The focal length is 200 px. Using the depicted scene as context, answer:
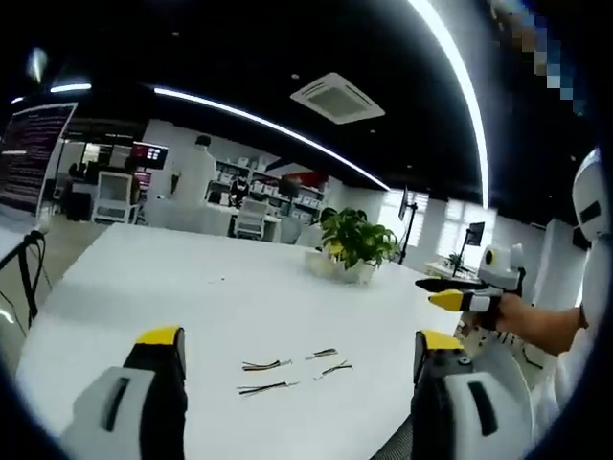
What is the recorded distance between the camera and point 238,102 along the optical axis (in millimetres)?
3040

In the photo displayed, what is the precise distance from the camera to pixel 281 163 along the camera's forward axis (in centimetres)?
582.0

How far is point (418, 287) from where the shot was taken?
3.647 ft

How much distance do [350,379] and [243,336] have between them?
8.74 inches

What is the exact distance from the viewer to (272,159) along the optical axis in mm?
5757

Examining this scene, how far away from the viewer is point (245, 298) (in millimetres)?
519

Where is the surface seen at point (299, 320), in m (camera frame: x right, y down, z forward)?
(-0.011, 0.205, 0.482)

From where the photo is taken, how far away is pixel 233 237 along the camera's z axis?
3.055 meters

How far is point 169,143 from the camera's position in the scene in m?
3.874

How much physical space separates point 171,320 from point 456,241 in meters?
5.746

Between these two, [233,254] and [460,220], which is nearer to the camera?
[233,254]

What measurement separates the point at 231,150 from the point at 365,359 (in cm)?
574.1

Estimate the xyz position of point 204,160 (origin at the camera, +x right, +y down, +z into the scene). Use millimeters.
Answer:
(-1202, -949, 2111)

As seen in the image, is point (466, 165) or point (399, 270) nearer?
point (399, 270)

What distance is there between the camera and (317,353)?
36.6cm

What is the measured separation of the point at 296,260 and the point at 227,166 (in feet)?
15.850

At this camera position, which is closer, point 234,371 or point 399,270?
point 234,371
